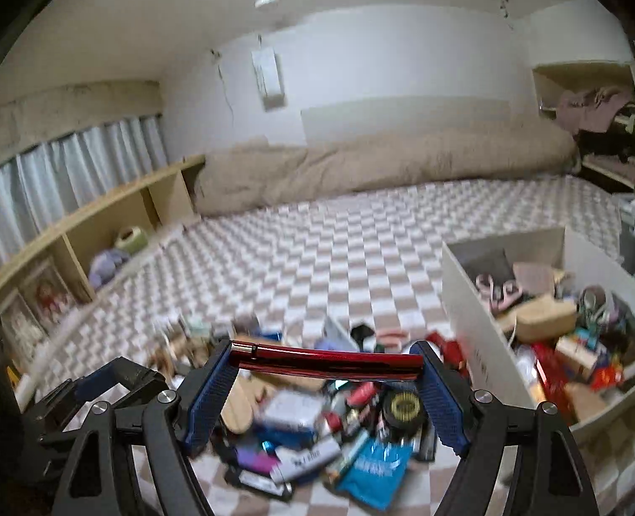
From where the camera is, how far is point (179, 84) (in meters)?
1.13

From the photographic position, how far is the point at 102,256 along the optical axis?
717mm

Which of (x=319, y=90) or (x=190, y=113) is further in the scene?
(x=190, y=113)

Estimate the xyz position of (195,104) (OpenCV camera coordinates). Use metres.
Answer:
(-0.710, -0.903, 1.198)

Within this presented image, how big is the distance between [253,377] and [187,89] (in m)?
1.58

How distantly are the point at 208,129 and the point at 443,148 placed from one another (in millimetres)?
1230

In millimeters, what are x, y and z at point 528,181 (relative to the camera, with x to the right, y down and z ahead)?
(872, -341, 783)

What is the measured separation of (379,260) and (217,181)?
0.89 meters

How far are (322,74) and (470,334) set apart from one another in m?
1.31

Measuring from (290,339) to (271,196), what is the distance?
2.630 ft

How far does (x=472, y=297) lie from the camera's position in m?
0.24

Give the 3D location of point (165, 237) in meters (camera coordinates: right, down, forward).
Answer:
(-0.641, -0.096, 0.956)

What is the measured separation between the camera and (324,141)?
124.9cm

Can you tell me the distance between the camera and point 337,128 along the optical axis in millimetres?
1203

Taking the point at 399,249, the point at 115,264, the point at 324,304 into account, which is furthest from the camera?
the point at 115,264

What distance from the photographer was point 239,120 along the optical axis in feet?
4.05

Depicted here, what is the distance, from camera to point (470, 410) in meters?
0.06

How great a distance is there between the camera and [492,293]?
28.3 centimetres

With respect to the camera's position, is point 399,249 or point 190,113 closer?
point 399,249

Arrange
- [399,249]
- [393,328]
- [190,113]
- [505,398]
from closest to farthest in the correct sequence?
[505,398]
[393,328]
[399,249]
[190,113]

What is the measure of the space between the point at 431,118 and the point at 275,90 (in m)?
0.79

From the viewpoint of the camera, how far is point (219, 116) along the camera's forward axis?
1.23 metres

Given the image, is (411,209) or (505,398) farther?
(411,209)
